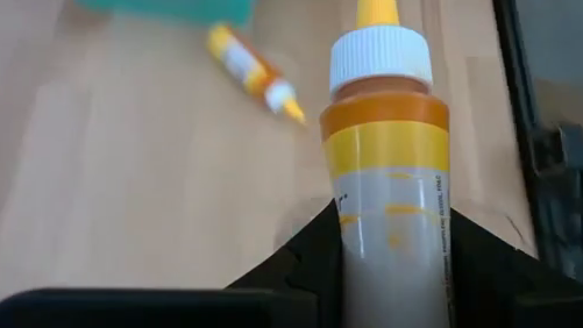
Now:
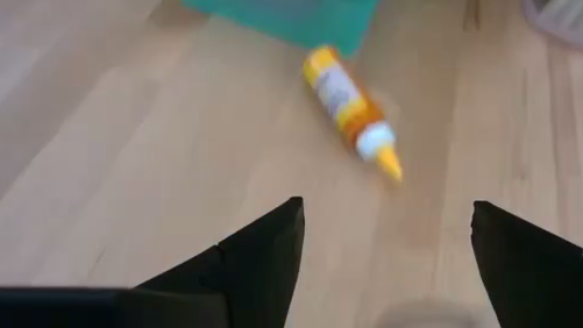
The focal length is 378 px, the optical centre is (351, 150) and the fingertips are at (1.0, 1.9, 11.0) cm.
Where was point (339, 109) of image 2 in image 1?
[244, 78]
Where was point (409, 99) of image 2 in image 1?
[301, 48]
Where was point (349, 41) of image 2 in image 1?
[240, 15]
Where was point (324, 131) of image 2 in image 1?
[239, 93]
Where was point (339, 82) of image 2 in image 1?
[239, 55]
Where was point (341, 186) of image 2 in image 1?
[262, 135]
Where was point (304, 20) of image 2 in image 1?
[195, 5]
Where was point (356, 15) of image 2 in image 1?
out of view
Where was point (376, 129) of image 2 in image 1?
[277, 86]
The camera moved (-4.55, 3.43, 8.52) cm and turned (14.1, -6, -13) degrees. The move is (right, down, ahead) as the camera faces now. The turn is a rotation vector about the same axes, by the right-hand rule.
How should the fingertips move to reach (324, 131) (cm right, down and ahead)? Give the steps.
Match in image 1: (239, 93)
Lens distortion: small
Without the rotation = (239, 93) rotated by (-14.1, 6, 13) degrees = (287, 168)
Parallax in x = 287 - 324 = -37 px
Pixels from centre = 287 - 351 = -64 px
Depth = (focal length * move right - pixels from centre * move ahead) / parallax = (378 * (-4.55) - (-64) * 8.52) / (-37) = (-1719.9 - (-545.28)) / (-37) = -1174.62 / (-37) = 31.7 cm
Right of the camera = (x - centre x) * depth / focal length = (324 - 351) * 31.7 / 378 = -2.3 cm
Down from the camera = (y - centre y) * depth / focal length = (131 - 150) * 31.7 / 378 = -1.6 cm
Offset = (right, down, depth) - fingertips = (-2.3, -1.6, 31.7) - (1.0, 1.9, 11.0) = (-3.3, -3.5, 20.7) cm
Between the fingers? no
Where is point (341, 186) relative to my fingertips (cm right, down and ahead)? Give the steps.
Match in image 1: (262, 135)
Lens distortion: small
Without the rotation = (262, 135) rotated by (-14.1, 6, 13) degrees = (297, 212)
Parallax in x = 297 - 341 = -44 px
Pixels from centre = 297 - 351 = -54 px
Depth = (focal length * move right - pixels from centre * move ahead) / parallax = (378 * (-4.55) - (-54) * 8.52) / (-44) = (-1719.9 - (-460.08)) / (-44) = -1259.82 / (-44) = 28.6 cm
Right of the camera = (x - centre x) * depth / focal length = (341 - 351) * 28.6 / 378 = -0.8 cm
Down from the camera = (y - centre y) * depth / focal length = (186 - 150) * 28.6 / 378 = 2.7 cm
Offset = (right, down, depth) - fingertips = (-0.8, 2.7, 28.6) - (1.0, 1.9, 11.0) = (-1.8, 0.8, 17.6) cm
Between the fingers? no
